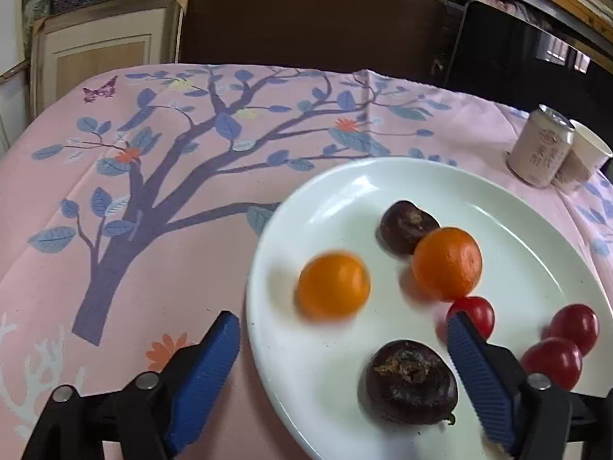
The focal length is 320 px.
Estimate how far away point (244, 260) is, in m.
0.193
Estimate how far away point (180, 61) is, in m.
0.817
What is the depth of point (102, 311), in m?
0.148
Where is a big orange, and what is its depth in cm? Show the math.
Location: (447, 258)
Edge pixels: (447, 227), (447, 300)
Span in pixels = 300 - 227 = 73 px
Physical span ≈ 4.2 cm
Distance = focal length * physical span / span in pixels = 320 * 4.2 / 73 = 18.4 cm
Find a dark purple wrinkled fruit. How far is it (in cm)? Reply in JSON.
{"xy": [410, 383], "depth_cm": 13.2}
